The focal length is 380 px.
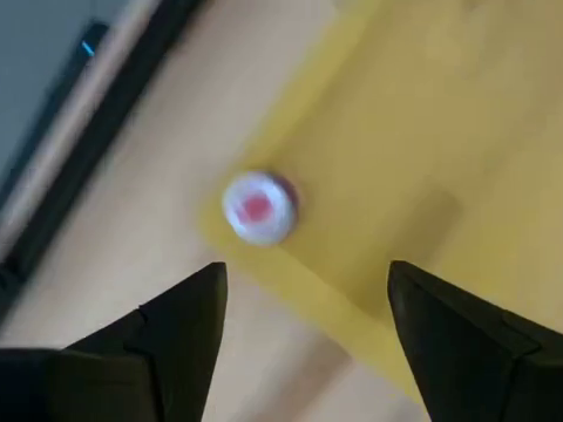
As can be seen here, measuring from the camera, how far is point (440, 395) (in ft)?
0.26

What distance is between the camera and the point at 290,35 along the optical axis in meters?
0.25

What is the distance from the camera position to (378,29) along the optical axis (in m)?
0.24

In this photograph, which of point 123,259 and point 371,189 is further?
point 123,259

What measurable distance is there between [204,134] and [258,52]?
65mm

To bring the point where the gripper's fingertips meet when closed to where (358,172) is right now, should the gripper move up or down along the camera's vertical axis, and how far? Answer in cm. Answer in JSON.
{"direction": "up", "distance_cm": 4.5}

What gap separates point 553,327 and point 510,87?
0.16m

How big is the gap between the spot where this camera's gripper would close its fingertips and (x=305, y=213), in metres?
0.15

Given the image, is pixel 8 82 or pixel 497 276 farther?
pixel 8 82

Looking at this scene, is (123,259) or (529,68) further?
(123,259)

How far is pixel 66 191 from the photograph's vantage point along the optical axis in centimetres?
26.1

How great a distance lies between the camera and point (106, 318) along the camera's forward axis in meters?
0.28

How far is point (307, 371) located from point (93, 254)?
0.578 ft

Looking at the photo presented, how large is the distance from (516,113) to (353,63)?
107 millimetres

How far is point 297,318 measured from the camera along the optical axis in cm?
26.3

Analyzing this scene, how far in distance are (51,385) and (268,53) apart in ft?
0.81

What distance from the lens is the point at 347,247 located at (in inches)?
10.06

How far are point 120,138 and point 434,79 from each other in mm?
215

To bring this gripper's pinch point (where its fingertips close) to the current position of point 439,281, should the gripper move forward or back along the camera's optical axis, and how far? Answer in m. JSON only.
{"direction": "back", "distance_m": 0.019}

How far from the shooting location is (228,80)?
25.5 centimetres

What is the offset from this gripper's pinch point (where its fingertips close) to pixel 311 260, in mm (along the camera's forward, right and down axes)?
(150, 12, 14)

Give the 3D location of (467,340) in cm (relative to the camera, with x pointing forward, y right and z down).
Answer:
(7.0, 3.4, 2.4)

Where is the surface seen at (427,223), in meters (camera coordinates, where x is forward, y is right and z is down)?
(0.250, 0.096, 0.008)

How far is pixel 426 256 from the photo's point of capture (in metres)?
0.25

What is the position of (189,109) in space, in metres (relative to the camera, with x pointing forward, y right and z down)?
(0.259, -0.063, -0.069)
